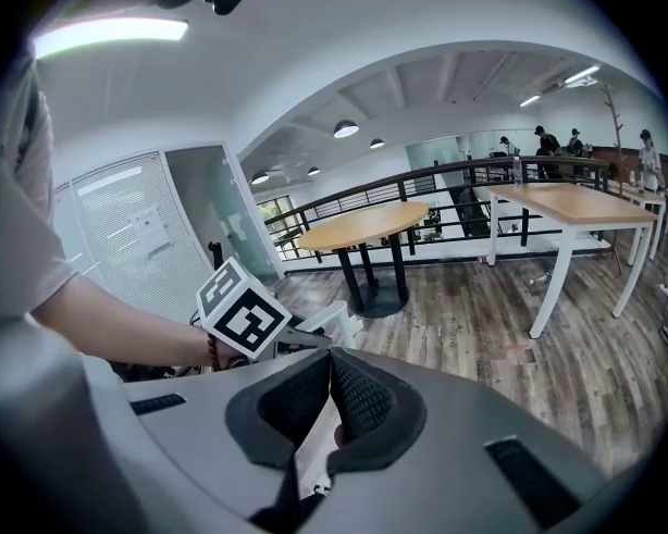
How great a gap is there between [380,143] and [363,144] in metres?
1.30

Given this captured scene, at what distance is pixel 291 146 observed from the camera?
5.06m

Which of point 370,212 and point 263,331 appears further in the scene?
point 370,212

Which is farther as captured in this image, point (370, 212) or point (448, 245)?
point (448, 245)

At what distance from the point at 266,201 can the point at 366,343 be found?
22.554ft

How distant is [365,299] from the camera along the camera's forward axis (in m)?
1.54

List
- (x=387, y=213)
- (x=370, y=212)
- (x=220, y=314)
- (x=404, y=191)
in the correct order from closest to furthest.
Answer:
(x=220, y=314), (x=387, y=213), (x=370, y=212), (x=404, y=191)

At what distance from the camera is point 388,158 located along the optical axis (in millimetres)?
6127

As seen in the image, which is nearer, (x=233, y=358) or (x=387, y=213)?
(x=233, y=358)

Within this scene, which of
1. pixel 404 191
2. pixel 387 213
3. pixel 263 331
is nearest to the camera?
pixel 263 331

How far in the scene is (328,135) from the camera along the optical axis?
514.4cm

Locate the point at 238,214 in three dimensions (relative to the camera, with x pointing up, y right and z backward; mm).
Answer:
(855, -1554, -2399)

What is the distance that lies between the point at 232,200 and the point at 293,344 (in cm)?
286.6

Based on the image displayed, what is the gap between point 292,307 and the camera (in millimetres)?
1852

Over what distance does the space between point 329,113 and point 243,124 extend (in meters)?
3.49

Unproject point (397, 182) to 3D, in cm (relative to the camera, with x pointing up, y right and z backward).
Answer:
(87.2, 65.5, -152.0)

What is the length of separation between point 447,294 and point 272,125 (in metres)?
2.73

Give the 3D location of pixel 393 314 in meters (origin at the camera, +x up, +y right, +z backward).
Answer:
(-0.388, 0.480, -1.262)

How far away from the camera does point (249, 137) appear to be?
1.83 meters

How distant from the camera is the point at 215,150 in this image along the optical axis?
6.113 feet

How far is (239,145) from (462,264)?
132.11 inches

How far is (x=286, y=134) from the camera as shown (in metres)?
4.21

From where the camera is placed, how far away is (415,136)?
207.69 inches
